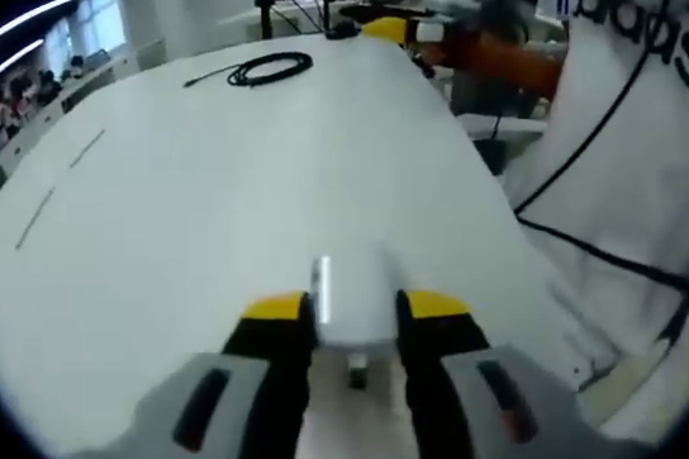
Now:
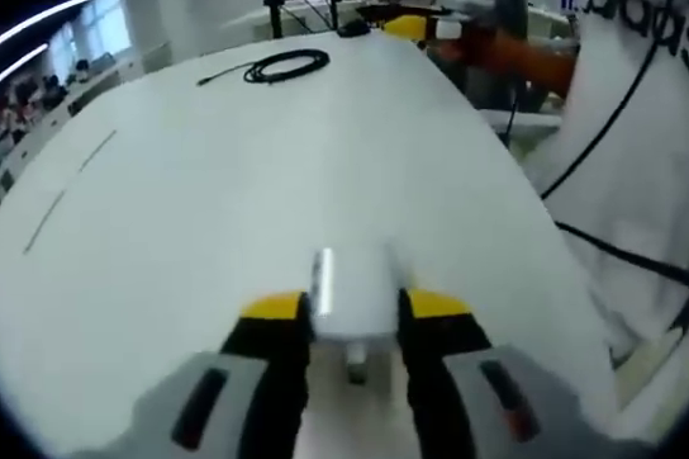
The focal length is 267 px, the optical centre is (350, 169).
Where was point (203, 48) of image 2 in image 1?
[197, 46]
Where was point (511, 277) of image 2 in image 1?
[479, 290]
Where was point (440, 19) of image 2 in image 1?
[421, 21]
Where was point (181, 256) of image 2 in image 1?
[160, 258]
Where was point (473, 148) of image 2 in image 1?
[451, 156]
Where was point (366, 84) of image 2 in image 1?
[349, 88]
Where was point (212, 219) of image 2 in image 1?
[189, 223]
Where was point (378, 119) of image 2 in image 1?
[356, 125]
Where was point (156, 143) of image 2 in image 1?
[142, 145]
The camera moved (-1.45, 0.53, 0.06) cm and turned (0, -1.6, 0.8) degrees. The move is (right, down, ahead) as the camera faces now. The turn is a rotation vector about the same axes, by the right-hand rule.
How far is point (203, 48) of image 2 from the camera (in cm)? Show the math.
Same point in image 1: (197, 46)
Lens distortion: too large to triangulate
Estimated depth ≈ 421.1 cm
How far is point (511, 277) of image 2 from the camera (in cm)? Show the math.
Same point in image 1: (479, 290)
Lens distortion: too large to triangulate
Estimated depth ≈ 12.1 cm
